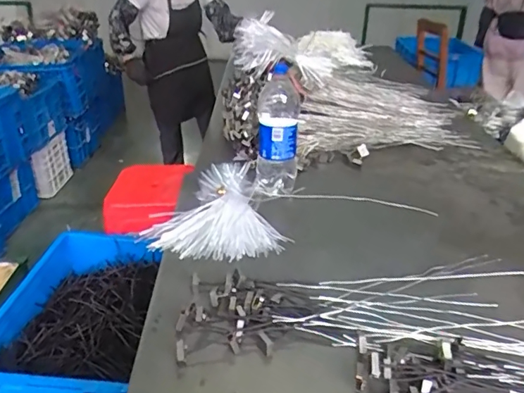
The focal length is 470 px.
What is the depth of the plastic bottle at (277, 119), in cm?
119.9
